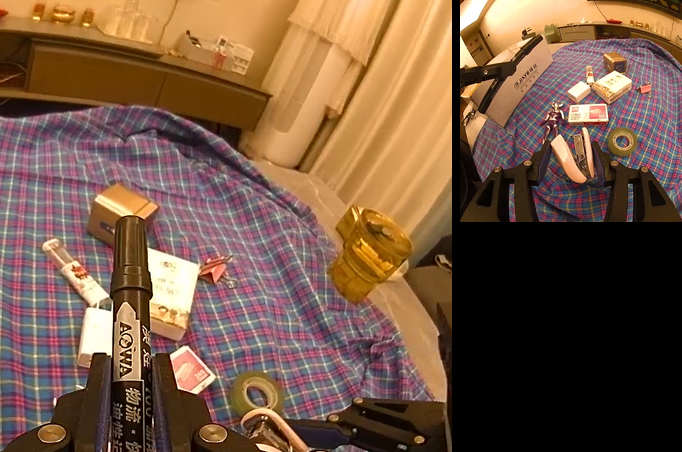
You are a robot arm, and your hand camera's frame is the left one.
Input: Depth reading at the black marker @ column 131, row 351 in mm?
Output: 108
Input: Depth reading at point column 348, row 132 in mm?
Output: 1940
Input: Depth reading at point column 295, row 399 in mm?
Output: 301
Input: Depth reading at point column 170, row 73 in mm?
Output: 1459
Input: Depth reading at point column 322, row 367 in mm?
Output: 350
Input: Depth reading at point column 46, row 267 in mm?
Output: 287
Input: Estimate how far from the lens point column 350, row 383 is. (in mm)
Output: 332
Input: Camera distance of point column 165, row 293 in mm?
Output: 293
